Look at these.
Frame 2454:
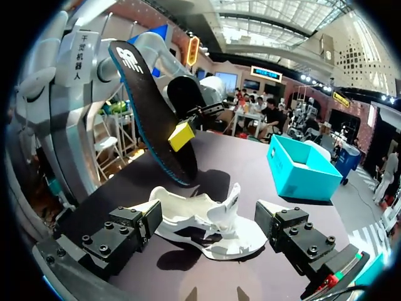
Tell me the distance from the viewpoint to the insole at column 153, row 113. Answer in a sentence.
I'd estimate 15.0 cm.
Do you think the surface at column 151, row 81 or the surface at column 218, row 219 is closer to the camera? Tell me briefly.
Closer: the surface at column 151, row 81
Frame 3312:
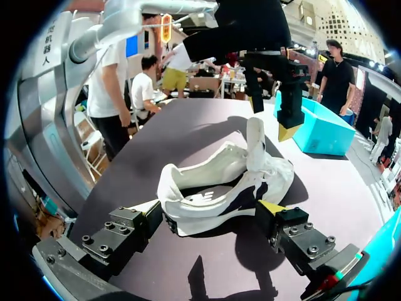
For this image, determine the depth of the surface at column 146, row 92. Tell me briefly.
Looks like 126.1 cm.
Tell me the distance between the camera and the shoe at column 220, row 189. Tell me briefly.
About 23.5 cm.
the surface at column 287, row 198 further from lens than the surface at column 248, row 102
No.
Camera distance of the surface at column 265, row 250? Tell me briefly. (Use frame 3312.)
16.9 cm from the camera.
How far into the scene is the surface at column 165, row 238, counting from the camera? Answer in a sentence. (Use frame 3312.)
It's roughly 18.9 cm from the lens.
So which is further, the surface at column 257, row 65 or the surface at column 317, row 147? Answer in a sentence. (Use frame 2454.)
The surface at column 257, row 65 is more distant.
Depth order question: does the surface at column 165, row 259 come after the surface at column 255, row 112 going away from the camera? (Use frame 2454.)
No.
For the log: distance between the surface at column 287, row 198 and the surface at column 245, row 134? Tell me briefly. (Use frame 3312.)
Straight line: 28.8 cm.
